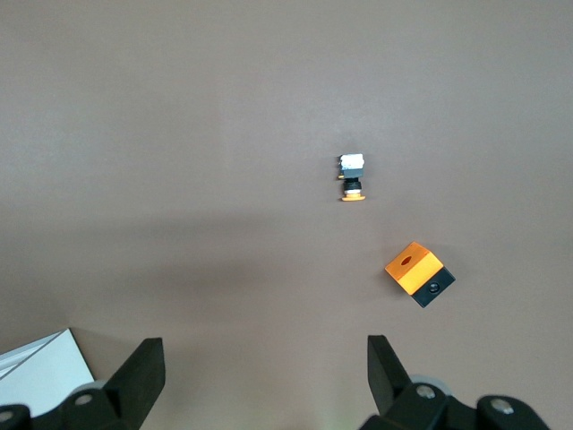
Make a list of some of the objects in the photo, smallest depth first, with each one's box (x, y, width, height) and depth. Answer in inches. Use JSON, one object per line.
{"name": "orange and black block", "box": [385, 242, 70, 65], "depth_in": 21.4}
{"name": "small toy figure", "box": [338, 153, 27, 49], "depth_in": 22.2}

